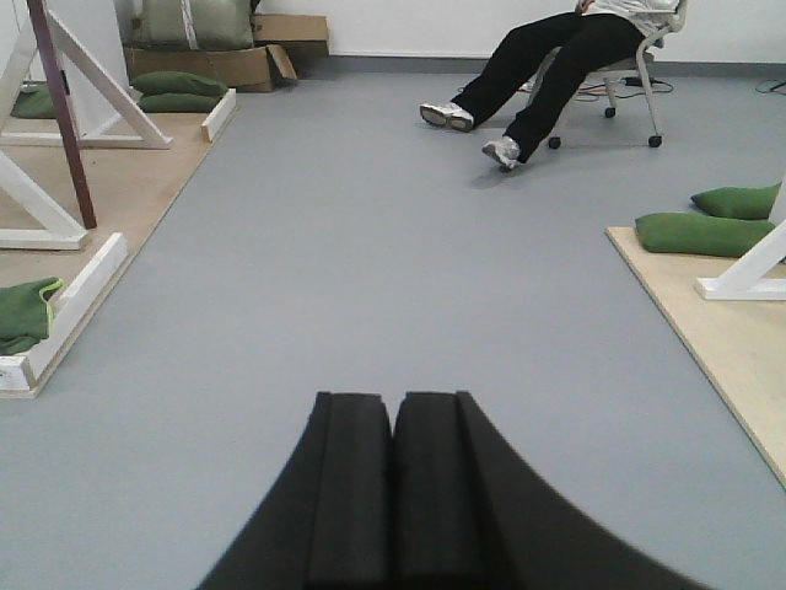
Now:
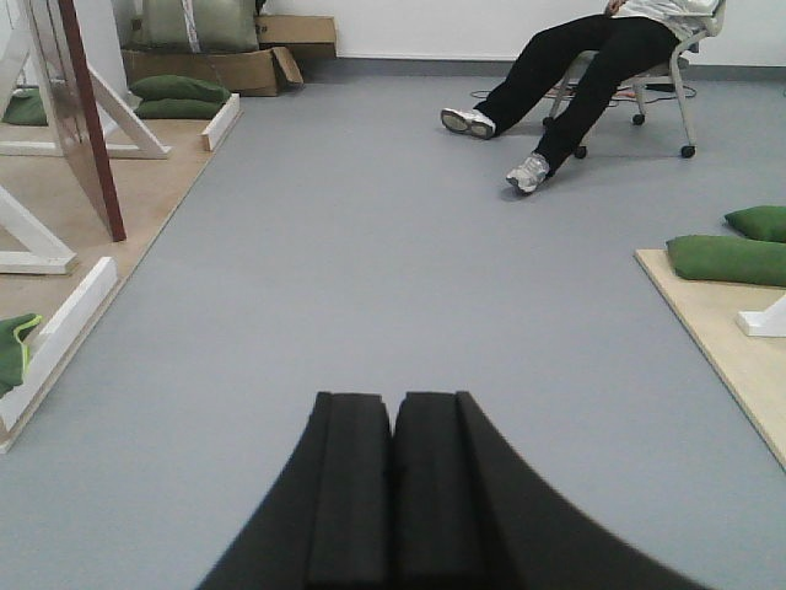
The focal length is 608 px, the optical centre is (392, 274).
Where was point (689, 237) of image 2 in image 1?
[655, 215]
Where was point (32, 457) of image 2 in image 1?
[58, 402]
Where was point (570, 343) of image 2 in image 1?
[543, 307]
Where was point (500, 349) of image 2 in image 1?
[480, 312]
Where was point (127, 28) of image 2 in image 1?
[127, 27]
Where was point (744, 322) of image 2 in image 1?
[702, 287]
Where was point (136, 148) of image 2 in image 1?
[140, 138]
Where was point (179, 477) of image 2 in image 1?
[192, 417]
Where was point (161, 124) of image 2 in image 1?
[162, 117]
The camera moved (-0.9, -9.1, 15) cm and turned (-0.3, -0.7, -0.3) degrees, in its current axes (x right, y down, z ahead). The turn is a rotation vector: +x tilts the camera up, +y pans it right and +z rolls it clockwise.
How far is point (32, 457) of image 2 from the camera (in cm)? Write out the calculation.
In image 1: (58, 402)
Lens distortion: small
Without the rotation = (58, 402) rotated by (0.3, 0.7, 0.3) degrees = (67, 396)
Parallax in y = 396 - 457 = -61 px
Pixels from centre = 396 - 274 = 122 px
Depth = (focal length * move down - pixels from centre * move ahead) / parallax = (608 * (-9.1) - 122 * 15) / (-61) = (-5532.8 - 1830) / (-61) = -7362.8 / (-61) = 120.7 cm
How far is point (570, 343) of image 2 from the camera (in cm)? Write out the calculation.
In image 1: (543, 307)
Lens distortion: small
Without the rotation = (543, 307) rotated by (0.3, 0.7, 0.3) degrees = (551, 305)
Parallax in y = 305 - 343 = -38 px
Pixels from centre = 305 - 274 = 31 px
Depth = (focal length * move down - pixels from centre * move ahead) / parallax = (608 * (-9.1) - 31 * 15) / (-38) = (-5532.8 - 465) / (-38) = -5997.8 / (-38) = 157.8 cm
